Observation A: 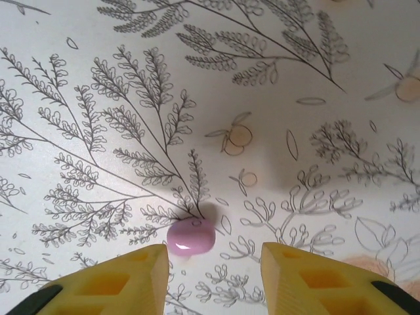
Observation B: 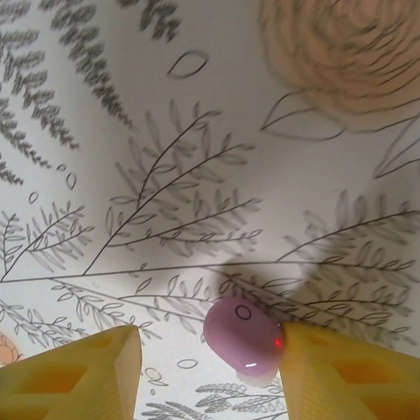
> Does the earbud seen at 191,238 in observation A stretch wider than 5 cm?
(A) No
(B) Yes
A
